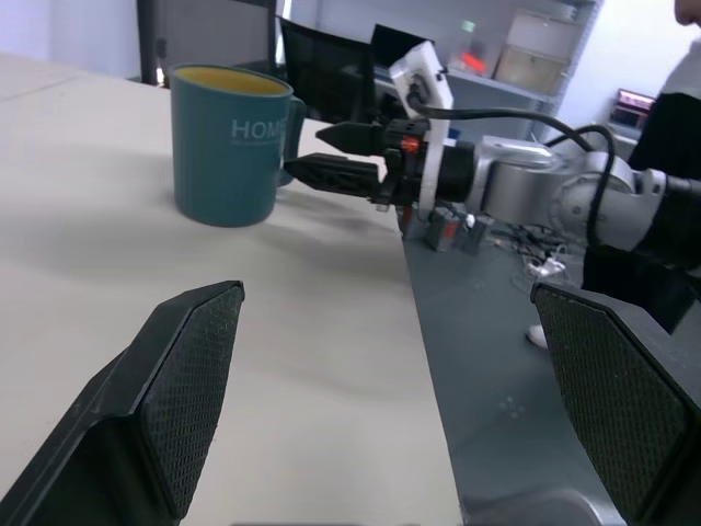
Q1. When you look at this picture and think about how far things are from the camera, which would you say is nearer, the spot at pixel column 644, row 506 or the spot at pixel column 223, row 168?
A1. The spot at pixel column 644, row 506

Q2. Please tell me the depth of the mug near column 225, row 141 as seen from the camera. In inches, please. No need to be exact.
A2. 11 inches

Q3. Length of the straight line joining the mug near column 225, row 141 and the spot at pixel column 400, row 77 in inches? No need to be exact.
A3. 5 inches

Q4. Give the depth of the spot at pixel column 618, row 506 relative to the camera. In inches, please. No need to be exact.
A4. 3 inches

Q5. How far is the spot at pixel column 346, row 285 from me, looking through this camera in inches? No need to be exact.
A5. 11 inches

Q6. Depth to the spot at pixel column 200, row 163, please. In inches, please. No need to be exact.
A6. 11 inches

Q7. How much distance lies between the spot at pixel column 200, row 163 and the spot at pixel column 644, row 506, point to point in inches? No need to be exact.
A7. 11 inches

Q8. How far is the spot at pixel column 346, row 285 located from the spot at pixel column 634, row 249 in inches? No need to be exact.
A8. 8 inches

